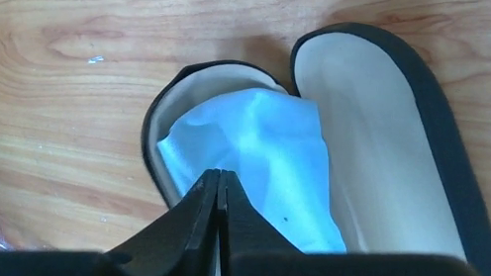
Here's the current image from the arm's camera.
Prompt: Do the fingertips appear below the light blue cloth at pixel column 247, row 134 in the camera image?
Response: Yes.

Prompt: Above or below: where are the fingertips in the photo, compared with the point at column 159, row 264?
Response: In the photo, the fingertips are above the point at column 159, row 264.

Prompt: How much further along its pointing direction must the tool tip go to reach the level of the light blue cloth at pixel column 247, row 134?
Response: Estimated 0.015m.

